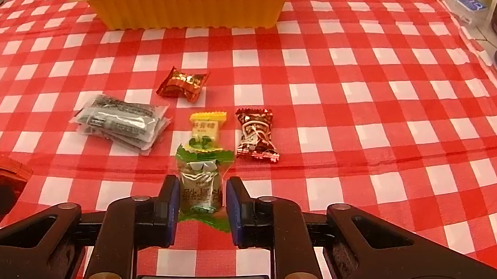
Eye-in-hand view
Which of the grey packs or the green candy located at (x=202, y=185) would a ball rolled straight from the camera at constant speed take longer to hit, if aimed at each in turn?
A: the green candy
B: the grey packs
B: the grey packs

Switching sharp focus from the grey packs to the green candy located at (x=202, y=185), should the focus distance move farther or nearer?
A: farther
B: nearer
B: nearer

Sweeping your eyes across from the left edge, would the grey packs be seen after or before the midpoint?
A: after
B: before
B: before

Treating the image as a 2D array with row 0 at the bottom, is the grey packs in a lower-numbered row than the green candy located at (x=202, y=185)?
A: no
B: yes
A: no

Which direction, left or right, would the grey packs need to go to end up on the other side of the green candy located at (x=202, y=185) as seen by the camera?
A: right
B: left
A: right

